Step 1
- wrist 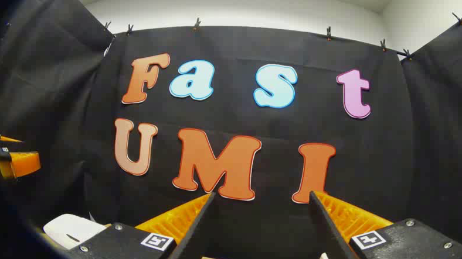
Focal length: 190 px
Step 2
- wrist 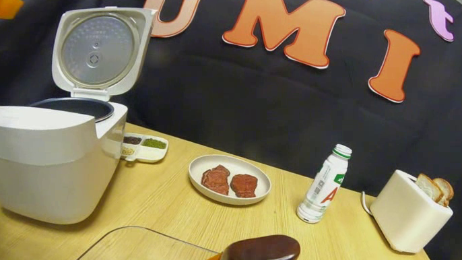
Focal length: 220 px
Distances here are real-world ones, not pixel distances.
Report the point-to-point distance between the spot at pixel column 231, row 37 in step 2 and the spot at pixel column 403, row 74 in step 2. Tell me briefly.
Just about 64.3cm.
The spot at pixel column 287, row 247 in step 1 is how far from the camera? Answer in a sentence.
The spot at pixel column 287, row 247 in step 1 sits about 66.1cm away.
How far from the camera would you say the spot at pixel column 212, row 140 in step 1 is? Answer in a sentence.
Its depth is about 79.8cm.
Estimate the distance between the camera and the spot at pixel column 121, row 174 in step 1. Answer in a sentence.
I'd say 80.7cm.
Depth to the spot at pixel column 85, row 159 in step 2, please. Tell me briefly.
Roughly 22.7cm.
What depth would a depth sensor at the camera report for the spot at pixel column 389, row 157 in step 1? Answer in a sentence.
It's about 66.5cm away.
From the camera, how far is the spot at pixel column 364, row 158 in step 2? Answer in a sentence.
Its depth is about 69.6cm.
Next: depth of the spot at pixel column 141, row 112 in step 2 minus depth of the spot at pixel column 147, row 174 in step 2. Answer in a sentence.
The gap is 36.2cm.
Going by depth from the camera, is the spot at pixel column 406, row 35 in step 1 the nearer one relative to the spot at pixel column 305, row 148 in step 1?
no
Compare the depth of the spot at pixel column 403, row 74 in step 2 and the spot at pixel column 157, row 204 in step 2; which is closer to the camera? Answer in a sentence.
The spot at pixel column 157, row 204 in step 2 is closer.
